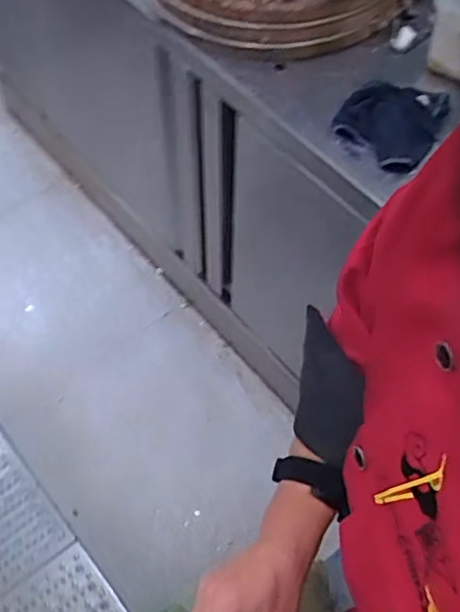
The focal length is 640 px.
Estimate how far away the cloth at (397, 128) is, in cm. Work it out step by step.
Endpoints: (444, 93), (386, 172)
Real size ~ 13.7 cm
Size in pixels = sqrt((444 - 386)**2 + (172 - 93)**2) = 98 px
Distance from the camera = focal length * real size / size in pixels = 640 * 13.7 / 98 = 89.5 cm
